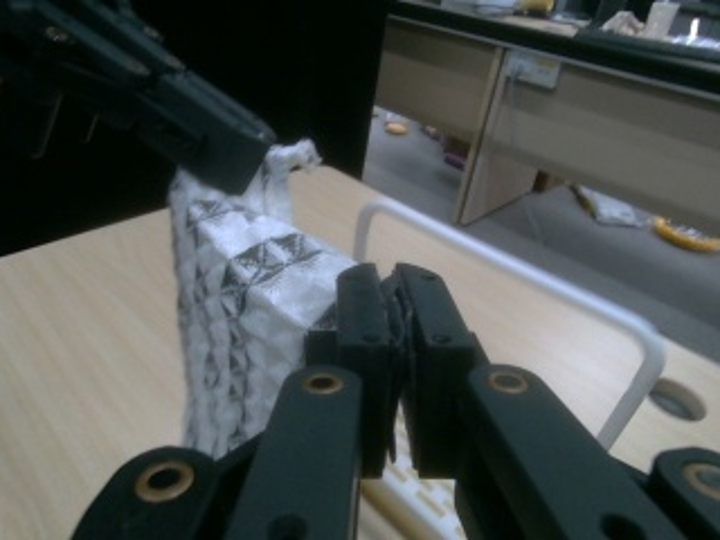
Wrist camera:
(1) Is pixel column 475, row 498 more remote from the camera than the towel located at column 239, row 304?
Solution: no
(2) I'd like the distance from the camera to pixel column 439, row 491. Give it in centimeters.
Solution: approx. 32.4 centimeters
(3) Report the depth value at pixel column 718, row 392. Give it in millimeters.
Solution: approx. 453 millimeters
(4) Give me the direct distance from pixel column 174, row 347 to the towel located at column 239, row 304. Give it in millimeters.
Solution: approx. 318 millimeters
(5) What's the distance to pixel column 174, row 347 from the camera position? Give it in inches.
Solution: approx. 16.3 inches
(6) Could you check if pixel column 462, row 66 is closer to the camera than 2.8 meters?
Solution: yes
